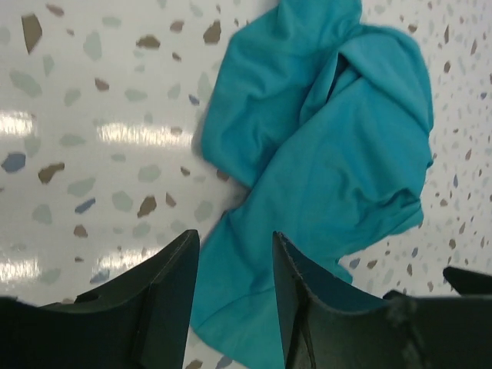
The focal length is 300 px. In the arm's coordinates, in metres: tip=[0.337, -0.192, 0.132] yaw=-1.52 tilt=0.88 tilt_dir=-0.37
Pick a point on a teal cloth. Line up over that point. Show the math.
Teal cloth: pixel (318, 122)
Going straight down, the gripper lands at: (174, 207)
Error right in the image ~ 0.118 m
Error up in the image ~ 0.075 m
Image right, in the arm's axes = (cos(yaw), sin(yaw)) = (cos(-1.52), sin(-1.52)) = (0.051, -0.999)
Image up, in the arm's axes = (-sin(yaw), cos(yaw)) = (0.999, 0.051)
Move = error right * image right + error up * image up = 0.118 * (0.051, -0.999) + 0.075 * (0.999, 0.051) = (0.081, -0.114) m
Target = tip + move = (0.337, -0.192) + (0.081, -0.114) = (0.418, -0.306) m
Distance to move = sqrt(0.081**2 + (-0.114)**2) = 0.140 m
Lined up before the move (within 0.02 m)? 0.140 >= 0.02, so no
